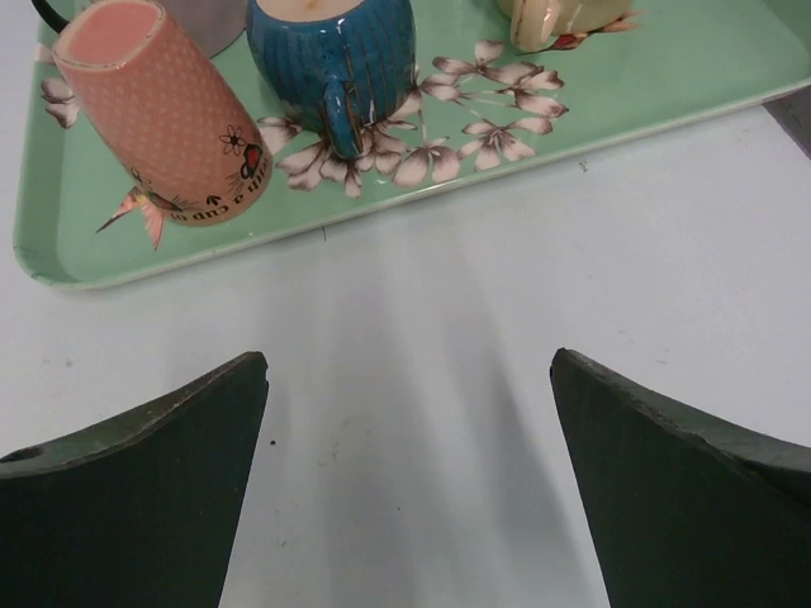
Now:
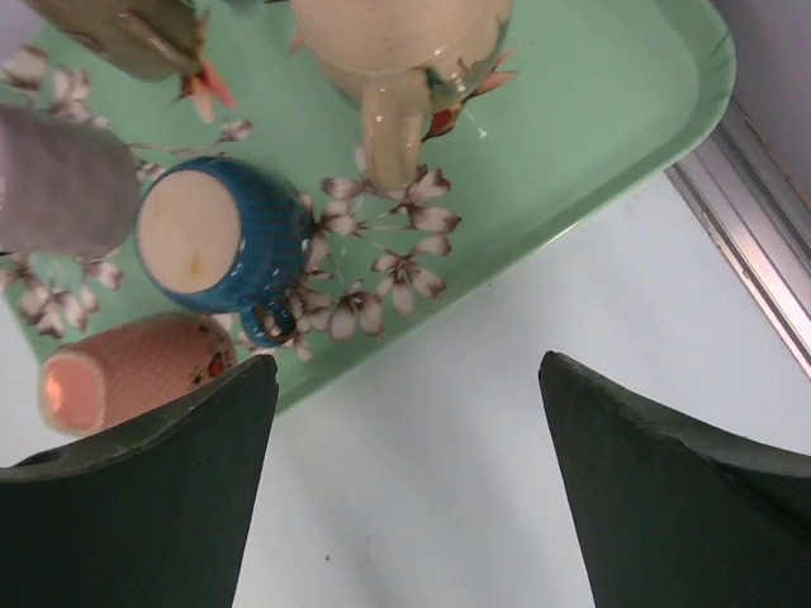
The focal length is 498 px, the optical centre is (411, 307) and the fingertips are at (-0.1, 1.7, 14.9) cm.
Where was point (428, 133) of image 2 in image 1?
[552, 46]
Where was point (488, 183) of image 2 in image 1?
[601, 90]
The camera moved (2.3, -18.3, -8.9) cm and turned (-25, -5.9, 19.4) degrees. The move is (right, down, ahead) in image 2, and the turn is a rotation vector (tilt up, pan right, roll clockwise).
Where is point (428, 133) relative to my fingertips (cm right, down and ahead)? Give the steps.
Match in image 1: (552, 46)
Lens distortion: small
Without the rotation = (552, 46) rotated by (25, 5.9, -19.4) degrees = (497, -434)
Parallax in y = -434 - 133 = -567 px
Pixels from centre = -434 - 307 = -741 px
Depth = (focal length * move down - pixels from centre * move ahead) / parallax = (498 * (-18.3) - (-741) * (-8.9)) / (-567) = (-9113.4 - 6594.9) / (-567) = -15708.3 / (-567) = 27.7 cm
Right of the camera = (x - centre x) * depth / focal length = (428 - 411) * 27.7 / 498 = 0.9 cm
Down from the camera = (y - centre y) * depth / focal length = (133 - 307) * 27.7 / 498 = -9.7 cm
From the fingertips = (right, down, depth) - fingertips = (0.9, -9.7, 27.7) - (-0.1, 1.7, 14.9) = (1.0, -11.4, 12.8) cm
Between the fingers? no
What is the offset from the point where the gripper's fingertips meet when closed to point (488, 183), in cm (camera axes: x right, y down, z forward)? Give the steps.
Match in image 1: (601, 90)
Lens distortion: small
Without the rotation = (601, 90) rotated by (25, 5.9, -19.4) degrees = (587, -379)
Parallax in y = -379 - 183 = -562 px
Pixels from centre = -379 - 307 = -686 px
Depth = (focal length * move down - pixels from centre * move ahead) / parallax = (498 * (-18.3) - (-686) * (-8.9)) / (-562) = (-9113.4 - 6105.4) / (-562) = -15218.8 / (-562) = 27.1 cm
Right of the camera = (x - centre x) * depth / focal length = (488 - 411) * 27.1 / 498 = 4.2 cm
Down from the camera = (y - centre y) * depth / focal length = (183 - 307) * 27.1 / 498 = -6.7 cm
From the fingertips = (right, down, depth) - fingertips = (4.2, -6.7, 27.1) - (-0.1, 1.7, 14.9) = (4.3, -8.4, 12.2) cm
Between the fingers? no
